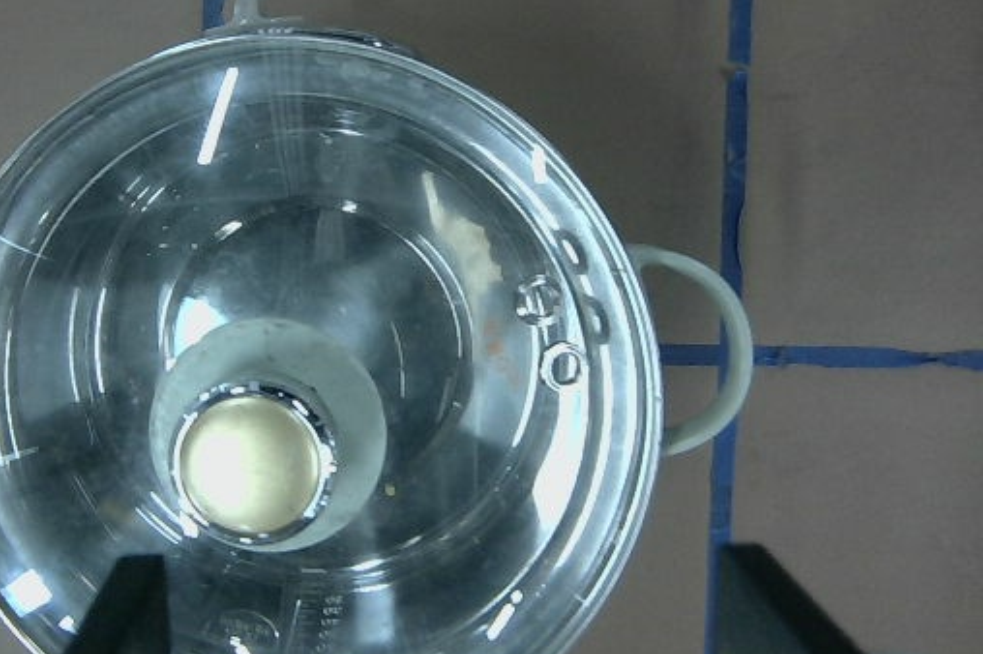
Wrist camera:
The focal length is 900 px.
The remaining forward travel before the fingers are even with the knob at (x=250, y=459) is 7.4 cm.
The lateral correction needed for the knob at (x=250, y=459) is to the left.
